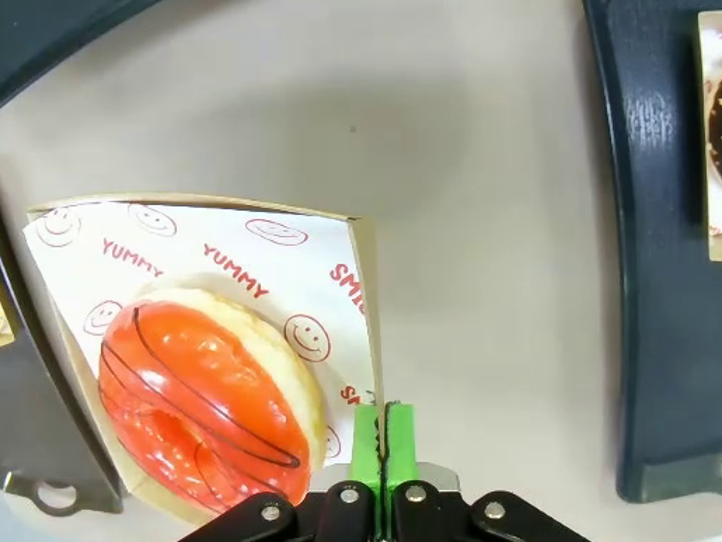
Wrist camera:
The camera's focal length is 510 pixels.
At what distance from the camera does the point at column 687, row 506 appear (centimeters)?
Maybe 35.5 cm.
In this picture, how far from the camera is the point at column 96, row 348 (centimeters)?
I'd say 16.8 cm.
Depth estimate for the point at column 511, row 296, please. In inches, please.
It's about 12.7 in away.
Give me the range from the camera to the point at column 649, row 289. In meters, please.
It's 0.295 m away.
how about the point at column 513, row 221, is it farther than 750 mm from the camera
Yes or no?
No.
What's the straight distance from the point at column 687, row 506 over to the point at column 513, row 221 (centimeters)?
31.6 cm
